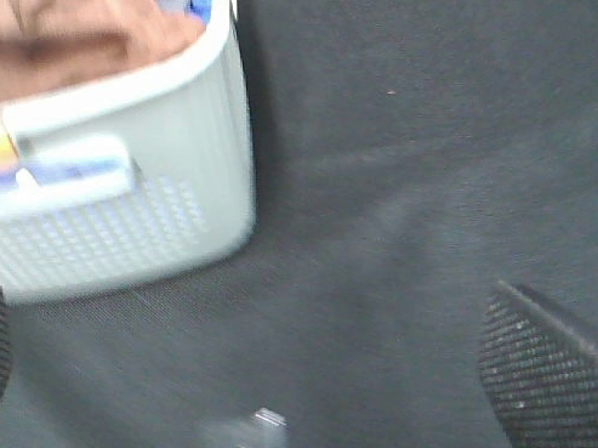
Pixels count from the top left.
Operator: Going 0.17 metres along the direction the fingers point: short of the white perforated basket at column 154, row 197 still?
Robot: Yes.
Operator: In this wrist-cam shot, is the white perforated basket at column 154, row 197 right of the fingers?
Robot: No.
